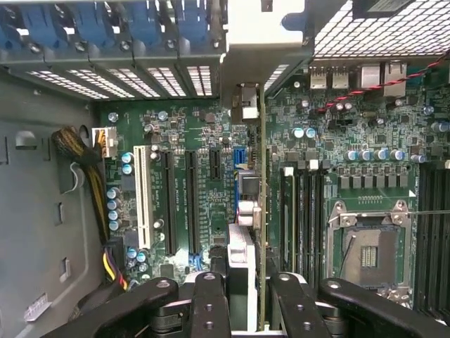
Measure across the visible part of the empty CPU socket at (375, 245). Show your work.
True size ≈ 7.0 cm
Edge pixels: (332, 245), (408, 245)
Apparent size = 408 - 332 = 76 px
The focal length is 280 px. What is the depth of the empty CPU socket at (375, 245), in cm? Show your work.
Depth = focal length * true size / apparent size = 280 * 7.0 / 76 = 25.8 cm
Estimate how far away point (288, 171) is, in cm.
22.0
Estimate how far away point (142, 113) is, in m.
0.233
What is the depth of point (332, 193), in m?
0.243
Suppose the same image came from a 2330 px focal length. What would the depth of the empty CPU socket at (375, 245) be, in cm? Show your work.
Depth = focal length * true size / apparent size = 2330 * 7.0 / 76 = 214.6 cm
